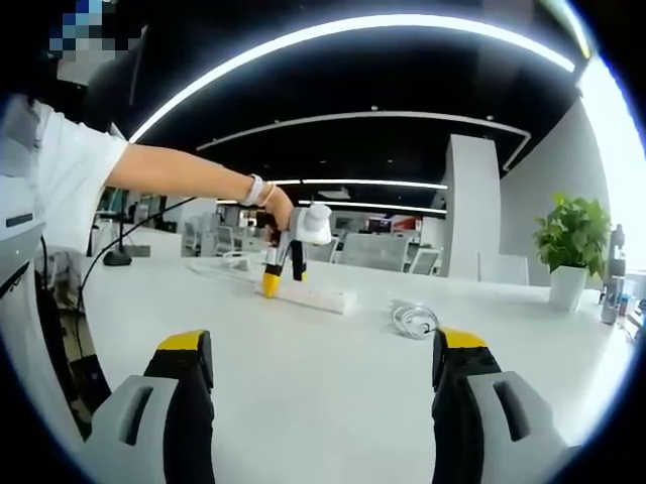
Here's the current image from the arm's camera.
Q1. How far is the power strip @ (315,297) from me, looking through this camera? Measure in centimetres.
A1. Maybe 38.9 cm.

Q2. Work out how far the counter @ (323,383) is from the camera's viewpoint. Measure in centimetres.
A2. Somewhere near 16.6 cm.

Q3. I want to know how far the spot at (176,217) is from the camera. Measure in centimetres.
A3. About 409.8 cm from the camera.

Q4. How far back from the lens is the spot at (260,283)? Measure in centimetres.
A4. Depth: 45.6 cm.

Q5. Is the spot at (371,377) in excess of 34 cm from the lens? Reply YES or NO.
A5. NO

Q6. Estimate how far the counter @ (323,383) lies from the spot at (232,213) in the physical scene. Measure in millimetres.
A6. 5471 mm or so.

